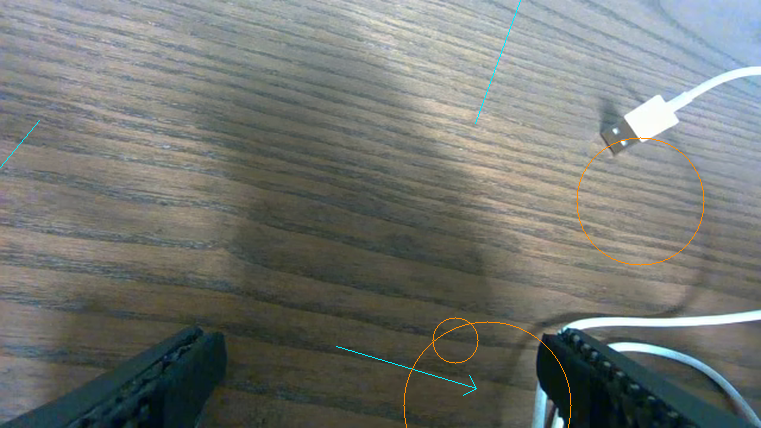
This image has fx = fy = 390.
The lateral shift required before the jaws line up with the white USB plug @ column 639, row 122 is 11.2 centimeters right.
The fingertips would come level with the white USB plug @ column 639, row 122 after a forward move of 9.7 centimeters.
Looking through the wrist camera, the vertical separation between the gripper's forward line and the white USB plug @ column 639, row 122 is 3.5 centimeters up.
